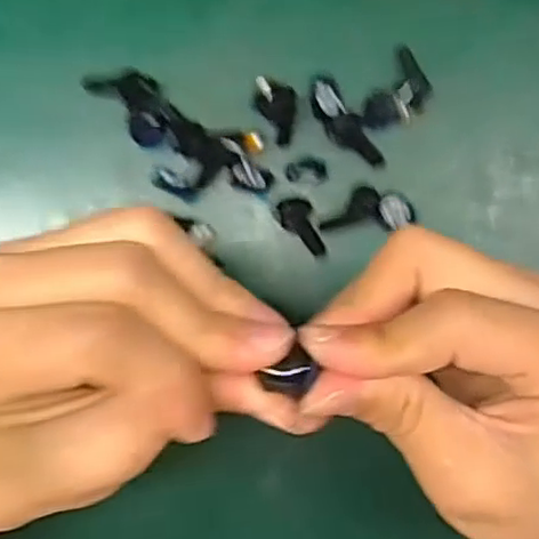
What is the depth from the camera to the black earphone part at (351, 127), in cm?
32.1
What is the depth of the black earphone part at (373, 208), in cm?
31.6
